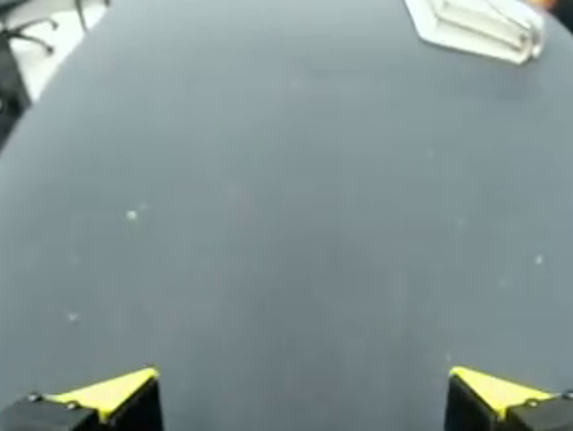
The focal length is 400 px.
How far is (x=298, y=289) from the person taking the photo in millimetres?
212

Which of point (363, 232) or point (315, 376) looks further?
point (363, 232)

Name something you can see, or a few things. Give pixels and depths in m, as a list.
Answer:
- bag (471, 4): 0.385 m

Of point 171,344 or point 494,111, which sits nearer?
point 171,344

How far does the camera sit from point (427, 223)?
9.56 inches

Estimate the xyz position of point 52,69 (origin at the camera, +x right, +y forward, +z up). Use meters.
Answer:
(-1.227, 1.752, 0.768)

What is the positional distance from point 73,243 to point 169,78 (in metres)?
0.180

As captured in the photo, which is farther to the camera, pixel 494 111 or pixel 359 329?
pixel 494 111

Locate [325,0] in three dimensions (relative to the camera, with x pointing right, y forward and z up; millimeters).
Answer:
(47, 460, 273)

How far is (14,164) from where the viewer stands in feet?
0.881

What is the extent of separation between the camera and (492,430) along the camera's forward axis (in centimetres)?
7.3

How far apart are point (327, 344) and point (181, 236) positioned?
0.104 m

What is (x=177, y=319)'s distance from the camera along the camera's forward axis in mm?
198

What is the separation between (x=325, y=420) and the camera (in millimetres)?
169

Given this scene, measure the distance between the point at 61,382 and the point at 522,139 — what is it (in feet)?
1.247

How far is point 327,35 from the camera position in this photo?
395 millimetres

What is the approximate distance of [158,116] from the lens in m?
0.300

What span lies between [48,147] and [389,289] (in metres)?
0.273
